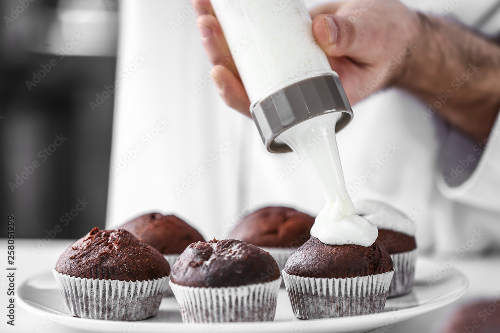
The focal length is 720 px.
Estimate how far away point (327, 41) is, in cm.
43.5
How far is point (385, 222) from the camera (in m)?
0.51
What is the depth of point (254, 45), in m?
0.43
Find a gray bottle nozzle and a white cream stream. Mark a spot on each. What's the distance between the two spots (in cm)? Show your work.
Gray bottle nozzle: at (299, 107), depth ≈ 40.6 cm
White cream stream: at (329, 182), depth ≈ 42.8 cm
Gap across the image ≈ 4.7 cm
Depth gap = 42.8 − 40.6 = 2.2 cm
Straight-line distance = √(gap across the image² + depth gap²) = √(4.7² + 2.2²) = 5.2 cm
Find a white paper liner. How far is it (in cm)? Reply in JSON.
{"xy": [111, 296], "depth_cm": 43.7}
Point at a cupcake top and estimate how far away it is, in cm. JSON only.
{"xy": [112, 258], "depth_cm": 44.1}
